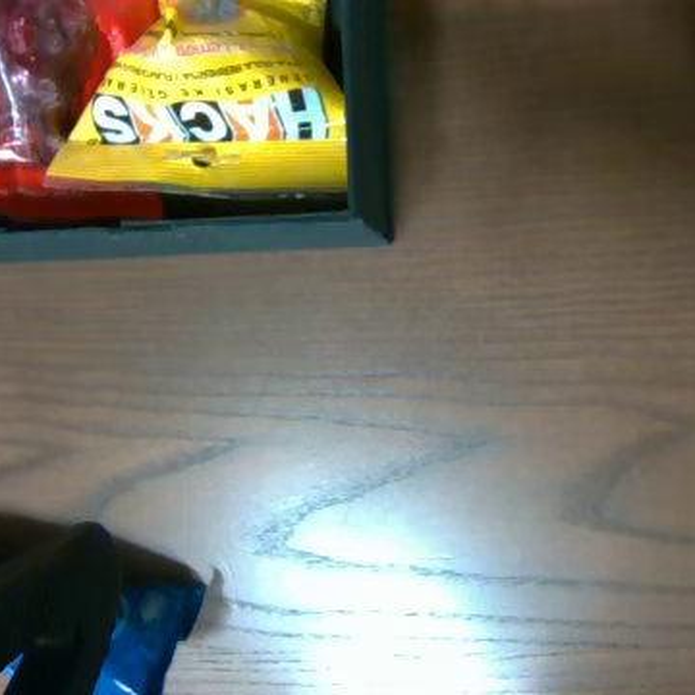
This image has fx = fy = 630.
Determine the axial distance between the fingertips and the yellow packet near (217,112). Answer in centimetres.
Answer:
Still 16.5 cm.
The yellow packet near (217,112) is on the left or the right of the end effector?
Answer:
Left, judging by the image.
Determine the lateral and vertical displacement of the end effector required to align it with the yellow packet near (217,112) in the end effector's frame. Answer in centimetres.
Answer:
It's 7.3 cm to the left and 5.4 cm up in the gripper's frame.
